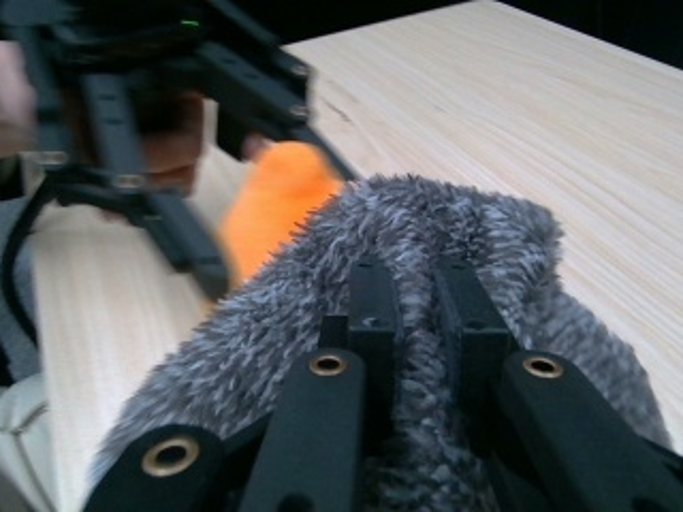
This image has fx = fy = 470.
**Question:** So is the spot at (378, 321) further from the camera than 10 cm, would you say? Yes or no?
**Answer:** no

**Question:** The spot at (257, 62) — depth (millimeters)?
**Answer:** The range from the camera to the spot at (257, 62) is 194 mm.

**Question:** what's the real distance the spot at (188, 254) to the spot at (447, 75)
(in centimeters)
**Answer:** Between the spot at (188, 254) and the spot at (447, 75), the distance is 41.2 cm.

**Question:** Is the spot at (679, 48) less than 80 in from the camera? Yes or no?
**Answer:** yes

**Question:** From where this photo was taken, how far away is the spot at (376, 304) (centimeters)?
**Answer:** Seen from the camera, the spot at (376, 304) lies at a depth of 7.9 cm.

